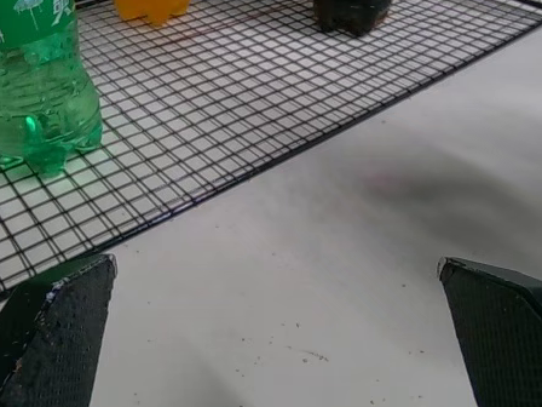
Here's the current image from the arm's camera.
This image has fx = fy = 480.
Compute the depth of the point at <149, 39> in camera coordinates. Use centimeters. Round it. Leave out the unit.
34
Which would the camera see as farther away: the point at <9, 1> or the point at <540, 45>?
point at <540, 45>
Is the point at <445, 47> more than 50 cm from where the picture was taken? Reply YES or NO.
NO
